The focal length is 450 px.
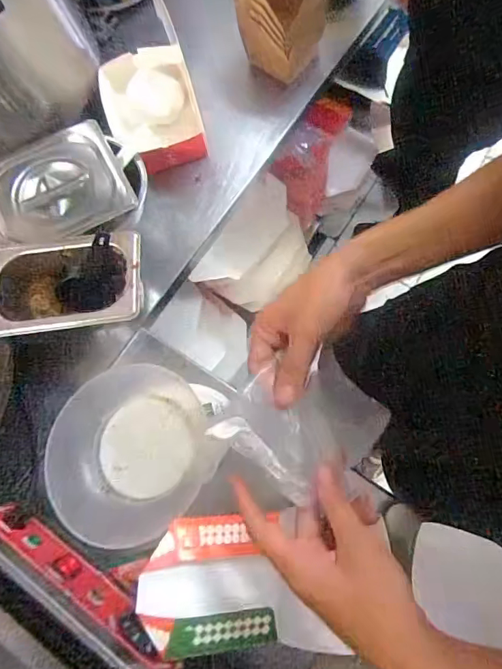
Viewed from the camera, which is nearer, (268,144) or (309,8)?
(309,8)

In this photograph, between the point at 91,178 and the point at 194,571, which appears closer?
the point at 194,571

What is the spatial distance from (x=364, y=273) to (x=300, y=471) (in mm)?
171

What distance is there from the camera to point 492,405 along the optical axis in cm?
42.0

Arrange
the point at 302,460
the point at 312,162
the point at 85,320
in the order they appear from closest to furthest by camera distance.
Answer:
the point at 302,460 → the point at 85,320 → the point at 312,162

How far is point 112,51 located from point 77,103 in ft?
0.573

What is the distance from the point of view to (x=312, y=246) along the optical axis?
4.699 ft

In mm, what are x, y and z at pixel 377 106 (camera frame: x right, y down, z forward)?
(370, -670, 1192)

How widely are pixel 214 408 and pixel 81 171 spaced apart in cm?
35.2

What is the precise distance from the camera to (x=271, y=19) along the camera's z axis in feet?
1.803

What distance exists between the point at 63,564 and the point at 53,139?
0.494 meters

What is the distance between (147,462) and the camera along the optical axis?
1.792 feet

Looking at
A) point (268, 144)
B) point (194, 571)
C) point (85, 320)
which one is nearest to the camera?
point (194, 571)

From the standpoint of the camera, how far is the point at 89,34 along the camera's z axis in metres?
0.624

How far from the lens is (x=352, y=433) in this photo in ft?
1.344

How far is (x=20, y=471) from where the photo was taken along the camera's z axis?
57.7cm

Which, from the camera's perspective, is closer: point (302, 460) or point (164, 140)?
point (302, 460)

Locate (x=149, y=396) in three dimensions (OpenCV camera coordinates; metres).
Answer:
(-0.112, 0.064, 0.551)

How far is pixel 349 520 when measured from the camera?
1.204 ft

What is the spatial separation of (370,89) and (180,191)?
80.1cm

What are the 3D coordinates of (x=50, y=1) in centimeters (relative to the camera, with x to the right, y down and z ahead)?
(-26.1, -43.3, 54.4)

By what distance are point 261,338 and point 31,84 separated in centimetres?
49.0

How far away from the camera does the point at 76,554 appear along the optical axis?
1.705 ft
